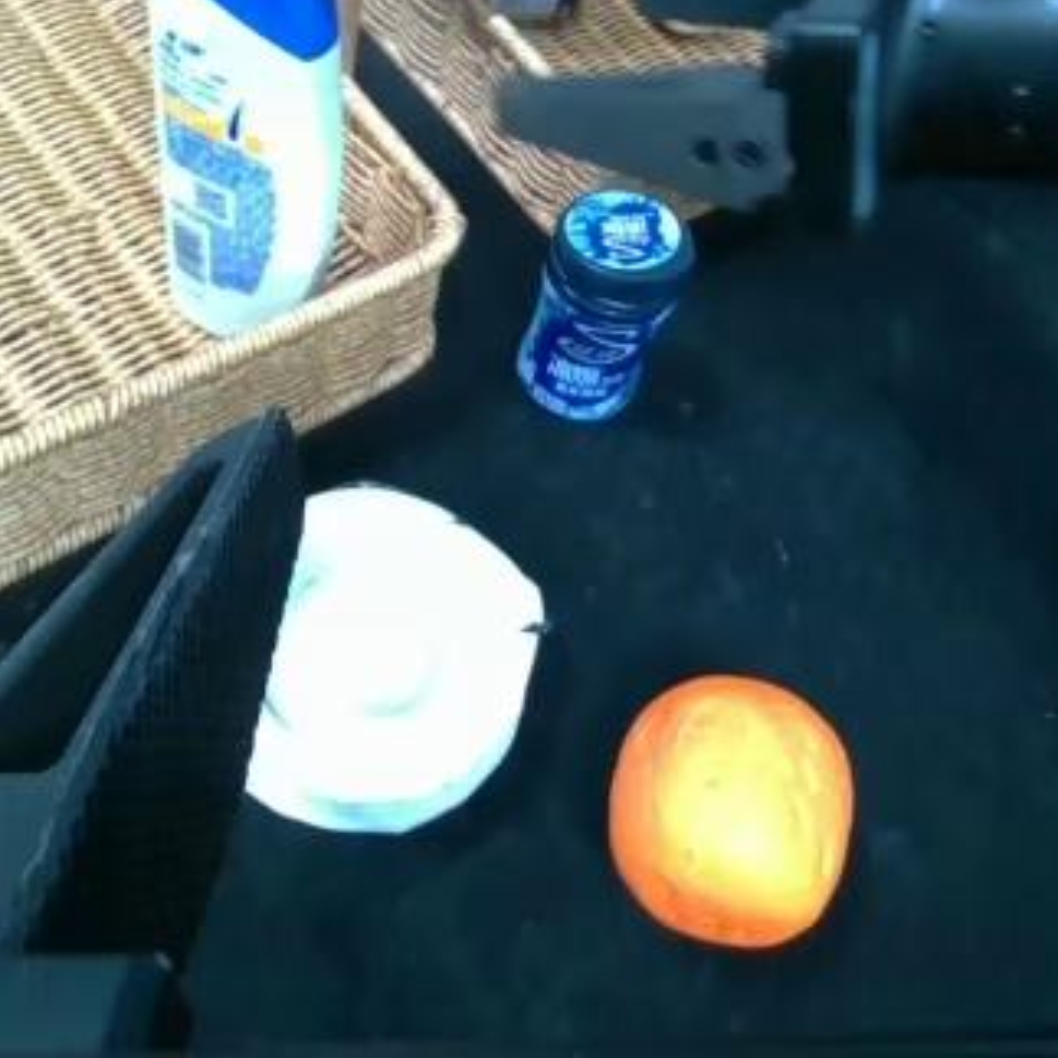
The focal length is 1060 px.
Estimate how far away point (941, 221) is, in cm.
54.7
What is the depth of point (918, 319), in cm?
50.2
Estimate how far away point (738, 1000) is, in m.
0.318
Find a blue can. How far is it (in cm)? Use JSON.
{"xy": [620, 257], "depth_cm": 36.0}
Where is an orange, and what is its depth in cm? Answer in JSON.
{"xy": [732, 781], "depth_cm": 28.8}
